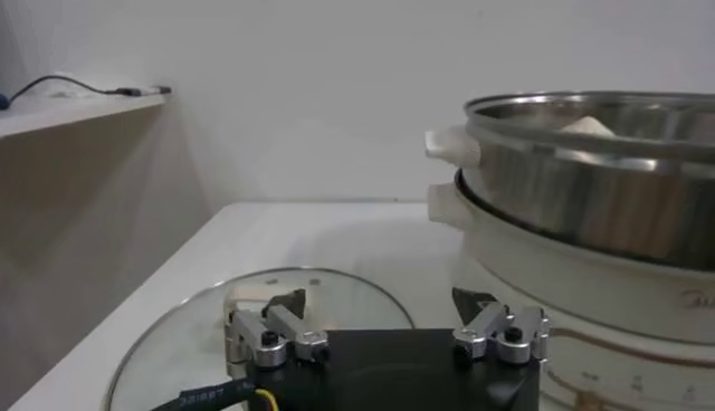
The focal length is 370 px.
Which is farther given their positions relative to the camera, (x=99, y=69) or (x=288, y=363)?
(x=99, y=69)

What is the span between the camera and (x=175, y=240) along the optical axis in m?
0.78

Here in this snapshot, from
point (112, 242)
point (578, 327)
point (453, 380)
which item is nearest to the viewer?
point (453, 380)

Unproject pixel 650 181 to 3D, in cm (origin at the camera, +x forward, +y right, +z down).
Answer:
(20.6, 16.4, -1.6)

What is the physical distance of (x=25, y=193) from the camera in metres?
0.76

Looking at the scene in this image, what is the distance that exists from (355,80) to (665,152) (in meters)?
0.51

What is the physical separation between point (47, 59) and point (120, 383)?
0.64 metres

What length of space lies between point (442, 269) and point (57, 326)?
980 millimetres

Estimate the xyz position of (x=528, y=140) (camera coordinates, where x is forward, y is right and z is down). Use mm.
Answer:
(246, 113, -46)

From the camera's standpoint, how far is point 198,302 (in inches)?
17.10

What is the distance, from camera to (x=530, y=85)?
24.25 inches

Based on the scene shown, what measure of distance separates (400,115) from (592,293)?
0.47m

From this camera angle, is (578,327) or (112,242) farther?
(112,242)

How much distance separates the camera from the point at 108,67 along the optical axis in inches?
25.75

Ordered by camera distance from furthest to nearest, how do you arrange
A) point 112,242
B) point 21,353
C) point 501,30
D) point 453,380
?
point 21,353, point 112,242, point 501,30, point 453,380

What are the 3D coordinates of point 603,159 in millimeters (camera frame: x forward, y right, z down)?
(215, 143, -29)

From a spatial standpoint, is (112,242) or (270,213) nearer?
(270,213)

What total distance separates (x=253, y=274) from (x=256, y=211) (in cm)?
21.9

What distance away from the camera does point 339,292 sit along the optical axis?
440 mm

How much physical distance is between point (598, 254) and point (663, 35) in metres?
0.56

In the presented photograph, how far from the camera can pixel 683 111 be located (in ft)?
1.27

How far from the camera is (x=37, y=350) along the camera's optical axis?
3.074 feet

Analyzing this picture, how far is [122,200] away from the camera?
753 millimetres
